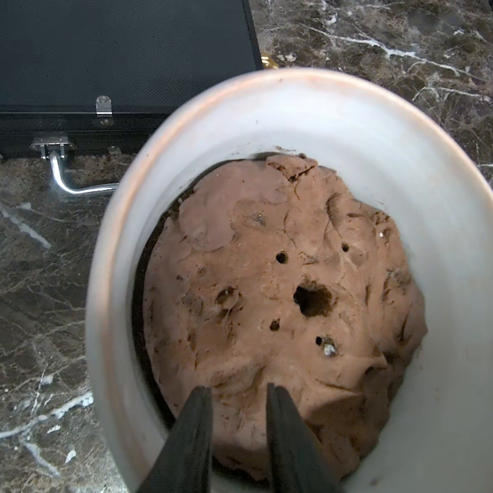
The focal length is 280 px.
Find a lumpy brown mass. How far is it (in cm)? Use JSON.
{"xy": [282, 297], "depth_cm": 15.9}
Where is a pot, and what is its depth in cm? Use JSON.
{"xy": [458, 437], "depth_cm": 13.1}
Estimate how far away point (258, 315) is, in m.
0.151
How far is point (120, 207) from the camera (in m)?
0.101
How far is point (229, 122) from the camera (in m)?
0.140
